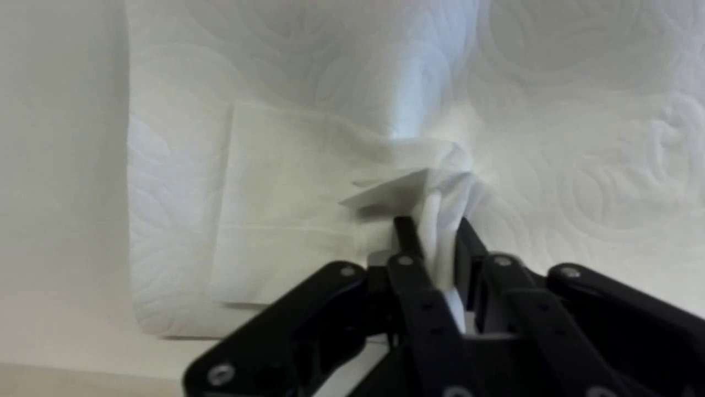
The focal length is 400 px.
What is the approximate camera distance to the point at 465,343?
0.299 feet

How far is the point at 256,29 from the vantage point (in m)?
0.167

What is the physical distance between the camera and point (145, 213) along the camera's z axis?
17.1 centimetres

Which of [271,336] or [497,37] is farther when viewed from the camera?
[497,37]

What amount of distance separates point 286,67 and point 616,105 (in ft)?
0.455

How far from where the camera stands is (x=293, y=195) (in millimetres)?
173

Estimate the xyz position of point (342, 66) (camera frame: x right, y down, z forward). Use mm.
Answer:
(-5, -56, 170)

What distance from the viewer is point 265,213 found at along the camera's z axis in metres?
0.173

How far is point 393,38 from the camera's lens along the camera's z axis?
0.166 metres

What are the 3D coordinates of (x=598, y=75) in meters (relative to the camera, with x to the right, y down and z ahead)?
(0.101, -0.052, 0.168)

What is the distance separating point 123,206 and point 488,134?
6.27 inches

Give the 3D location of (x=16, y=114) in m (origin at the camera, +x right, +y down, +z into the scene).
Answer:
(-0.147, -0.037, 0.176)

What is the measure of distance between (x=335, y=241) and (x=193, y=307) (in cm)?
6.9

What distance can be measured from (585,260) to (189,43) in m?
0.188

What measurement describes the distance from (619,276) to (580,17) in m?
0.109

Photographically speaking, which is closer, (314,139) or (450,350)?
(450,350)

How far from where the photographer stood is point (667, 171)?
6.64 inches

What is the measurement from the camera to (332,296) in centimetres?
10.8

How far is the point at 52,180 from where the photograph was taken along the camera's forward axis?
17.7cm

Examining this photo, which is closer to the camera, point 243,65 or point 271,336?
point 271,336

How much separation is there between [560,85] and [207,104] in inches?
5.82
